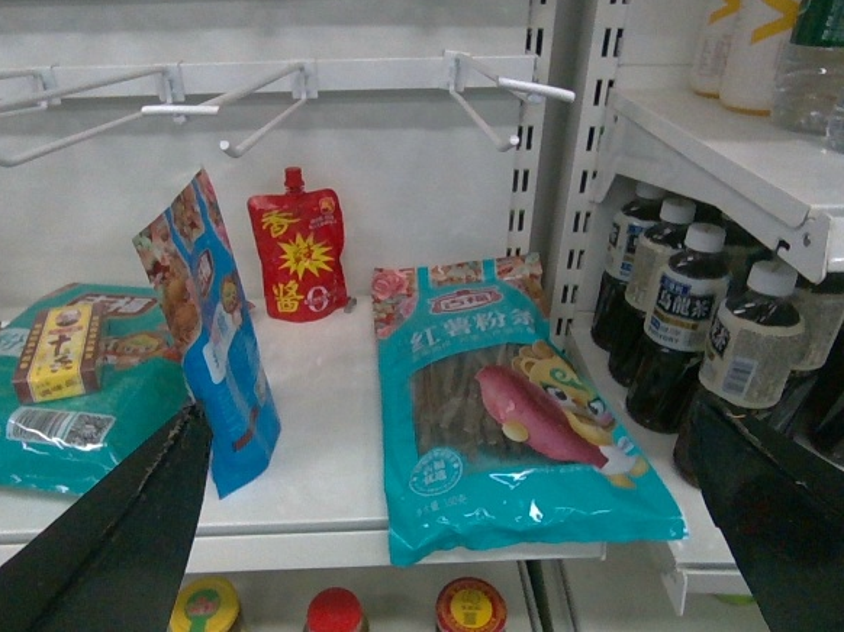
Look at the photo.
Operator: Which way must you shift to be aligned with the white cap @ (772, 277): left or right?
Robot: right
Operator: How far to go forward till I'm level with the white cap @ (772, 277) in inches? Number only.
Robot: 12.1
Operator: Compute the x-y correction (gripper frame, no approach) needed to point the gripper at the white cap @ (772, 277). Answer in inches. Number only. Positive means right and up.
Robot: 11.1, -5.5
